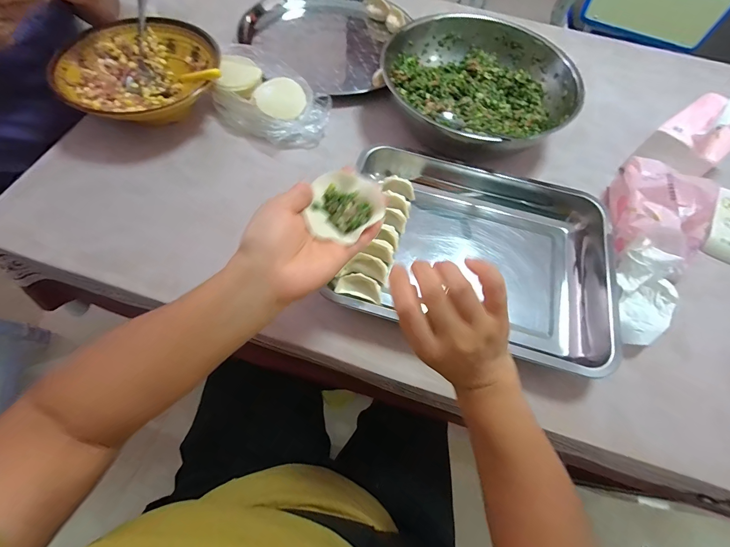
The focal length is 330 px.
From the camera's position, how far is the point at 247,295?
0.819 ft

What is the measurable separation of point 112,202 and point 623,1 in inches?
60.17

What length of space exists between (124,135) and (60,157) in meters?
0.101

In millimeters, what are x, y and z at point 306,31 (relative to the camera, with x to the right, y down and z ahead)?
(-118, -487, 658)

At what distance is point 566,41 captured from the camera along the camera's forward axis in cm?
73.1

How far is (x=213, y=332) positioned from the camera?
0.825 feet

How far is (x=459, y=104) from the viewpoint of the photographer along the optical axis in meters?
0.543

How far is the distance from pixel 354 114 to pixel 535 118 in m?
0.296

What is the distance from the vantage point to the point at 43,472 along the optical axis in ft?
0.765

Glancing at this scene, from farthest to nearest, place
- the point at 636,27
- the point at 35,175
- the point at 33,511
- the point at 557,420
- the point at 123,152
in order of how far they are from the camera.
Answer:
the point at 636,27 → the point at 123,152 → the point at 35,175 → the point at 557,420 → the point at 33,511

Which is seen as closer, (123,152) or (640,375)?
(640,375)

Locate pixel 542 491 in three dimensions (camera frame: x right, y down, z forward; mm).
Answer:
(137, 168, 252)

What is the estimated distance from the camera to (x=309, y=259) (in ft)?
0.865

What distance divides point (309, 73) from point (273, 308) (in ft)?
1.697

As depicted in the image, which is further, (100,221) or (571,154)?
(571,154)

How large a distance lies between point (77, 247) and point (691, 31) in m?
1.705

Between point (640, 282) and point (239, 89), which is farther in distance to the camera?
point (239, 89)

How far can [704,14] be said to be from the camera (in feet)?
3.301

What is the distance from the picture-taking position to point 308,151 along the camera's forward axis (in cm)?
53.3

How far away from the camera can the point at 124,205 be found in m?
0.453

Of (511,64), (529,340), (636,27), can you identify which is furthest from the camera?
(636,27)

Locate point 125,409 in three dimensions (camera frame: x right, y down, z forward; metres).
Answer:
(-0.188, 0.107, 0.257)

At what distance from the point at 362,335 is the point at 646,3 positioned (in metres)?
1.440
